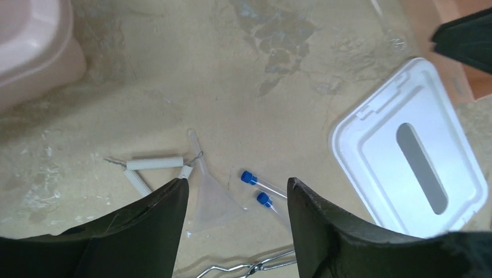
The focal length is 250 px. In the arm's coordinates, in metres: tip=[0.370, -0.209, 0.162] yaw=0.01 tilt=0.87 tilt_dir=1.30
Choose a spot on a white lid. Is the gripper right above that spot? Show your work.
White lid: pixel (400, 146)
Where the gripper would land: (202, 162)
Gap right in the image: about 0.280 m
Gap up in the image: about 0.019 m
Image right, in the arm's axes = (cos(yaw), sin(yaw)) = (cos(0.01), sin(0.01)) = (1.000, 0.010)
Image up, in the arm's axes = (-sin(yaw), cos(yaw)) = (-0.010, 1.000)
Move = gap right * image right + gap up * image up = 0.280 * (1.000, 0.010) + 0.019 * (-0.010, 1.000) = (0.280, 0.022) m
New position = tip + move = (0.370, -0.209) + (0.280, 0.022) = (0.650, -0.187) m
Distance to move = sqrt(0.280^2 + 0.022^2) = 0.281 m
Lined up (within 0.02 m)? 0.281 >= 0.02, so no
